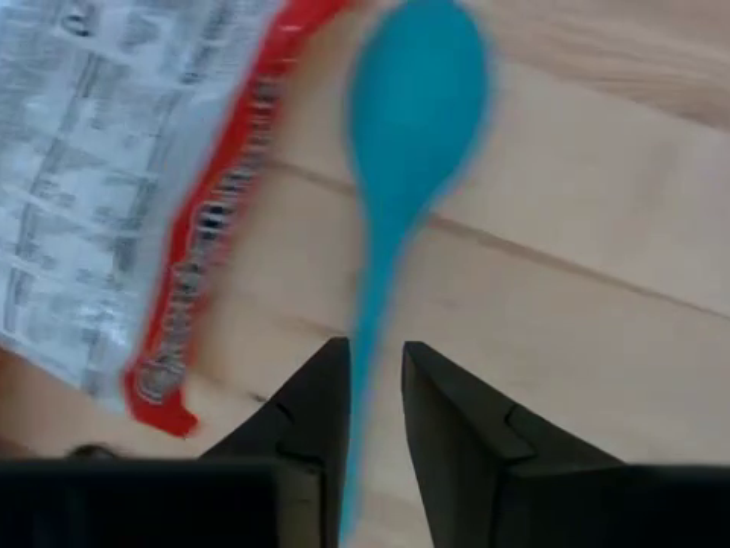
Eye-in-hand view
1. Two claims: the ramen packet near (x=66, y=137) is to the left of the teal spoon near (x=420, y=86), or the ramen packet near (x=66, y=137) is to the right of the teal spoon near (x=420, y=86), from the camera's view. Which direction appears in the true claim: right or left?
left
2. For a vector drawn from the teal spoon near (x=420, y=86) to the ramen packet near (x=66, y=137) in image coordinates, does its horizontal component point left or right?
left
